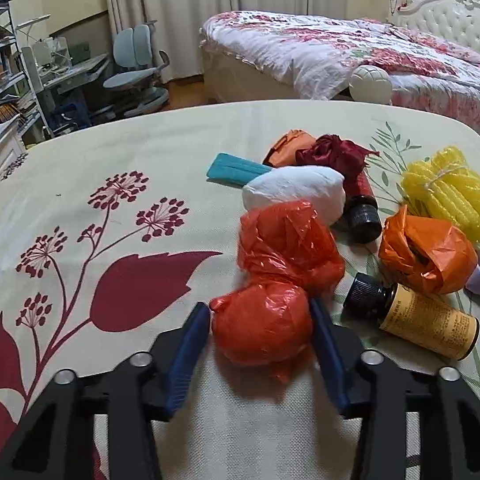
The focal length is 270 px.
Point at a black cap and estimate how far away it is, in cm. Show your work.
Location: (361, 209)
Endpoints: (355, 196), (366, 244)
Apparent size = √((366 - 355)² + (244 - 196)²) = 49 px
Real size ≈ 3.0 cm
Depth = focal length × real size / apparent size = 270 × 3.0 / 49 = 16.5 cm
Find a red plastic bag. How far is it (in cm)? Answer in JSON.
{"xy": [281, 279], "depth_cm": 11.4}
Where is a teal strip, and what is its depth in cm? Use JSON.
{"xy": [237, 169], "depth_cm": 20.3}
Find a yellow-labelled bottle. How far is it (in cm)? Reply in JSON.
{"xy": [422, 323], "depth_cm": 10.3}
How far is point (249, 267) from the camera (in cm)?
12.0
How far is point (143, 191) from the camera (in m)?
0.210
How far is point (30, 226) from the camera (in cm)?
19.5
